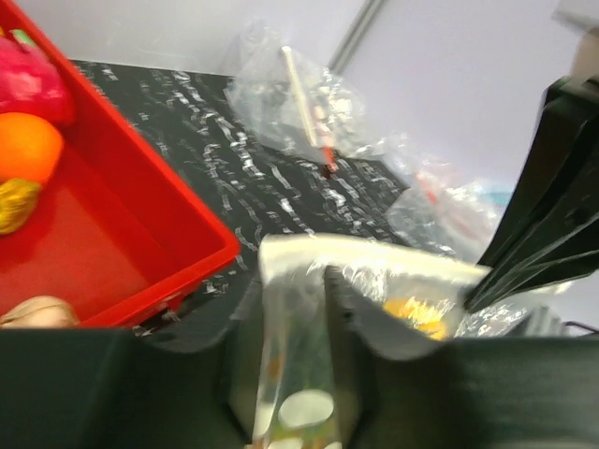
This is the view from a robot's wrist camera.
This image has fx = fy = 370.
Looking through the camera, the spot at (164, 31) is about 597 millimetres away.
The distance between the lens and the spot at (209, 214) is 348 millimetres.
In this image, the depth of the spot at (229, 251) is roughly 331 millimetres.
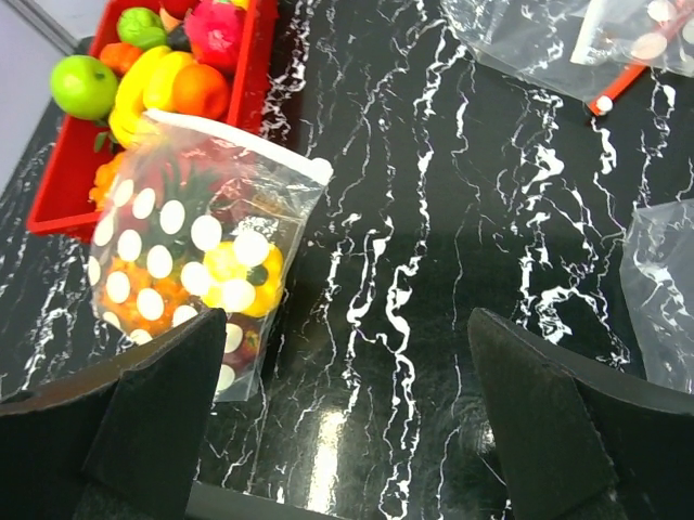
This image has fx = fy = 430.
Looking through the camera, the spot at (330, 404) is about 399 millimetres away.
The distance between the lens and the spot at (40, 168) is 704 millimetres.
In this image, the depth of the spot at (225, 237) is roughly 353 millimetres.
